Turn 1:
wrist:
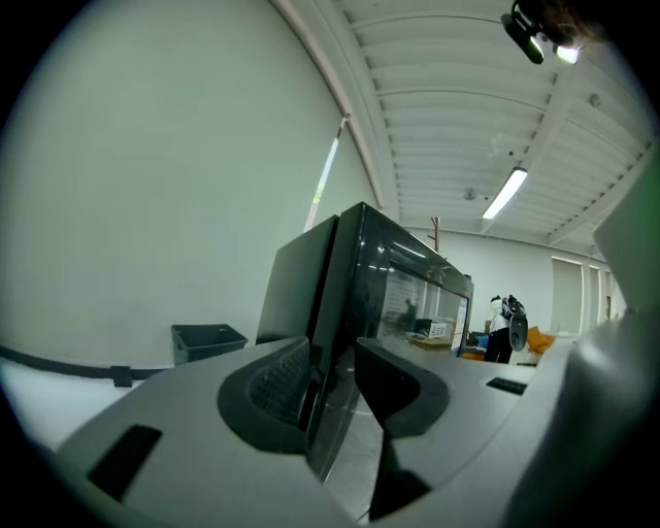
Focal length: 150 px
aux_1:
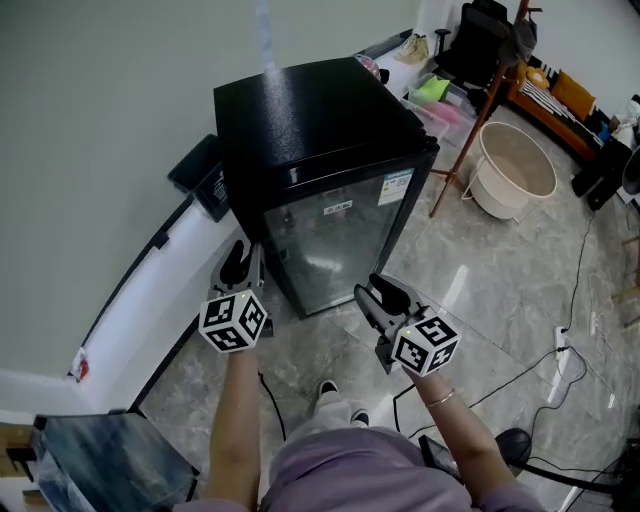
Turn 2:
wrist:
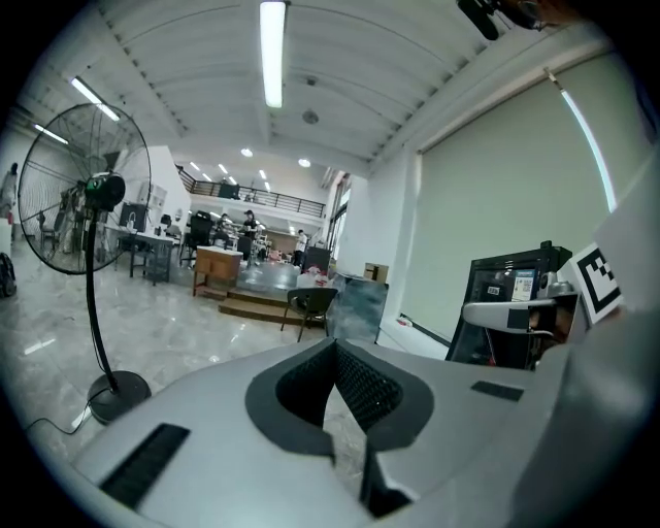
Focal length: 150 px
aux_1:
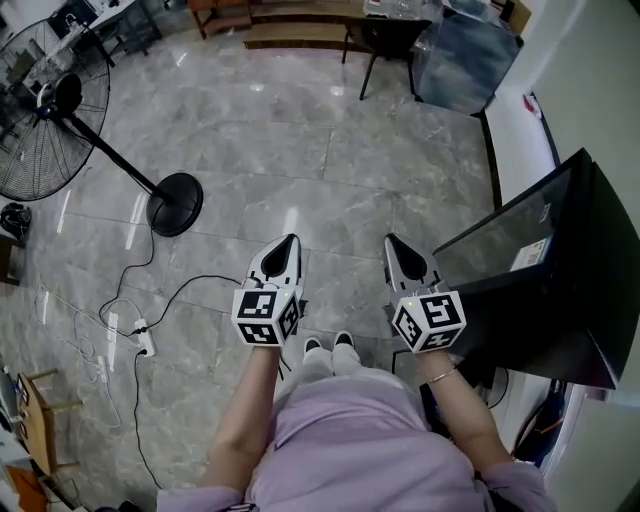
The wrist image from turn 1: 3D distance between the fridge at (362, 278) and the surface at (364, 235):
1.3 in
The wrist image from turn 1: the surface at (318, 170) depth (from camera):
41.4 in
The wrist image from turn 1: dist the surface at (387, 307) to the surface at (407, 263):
1.8 in
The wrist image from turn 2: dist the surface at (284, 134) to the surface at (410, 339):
136.7 in
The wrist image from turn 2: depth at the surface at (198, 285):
82.1 in
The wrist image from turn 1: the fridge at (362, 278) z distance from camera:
4.6 in
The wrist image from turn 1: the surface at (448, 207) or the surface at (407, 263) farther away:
the surface at (448, 207)
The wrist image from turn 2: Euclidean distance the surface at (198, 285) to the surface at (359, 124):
139.0 in
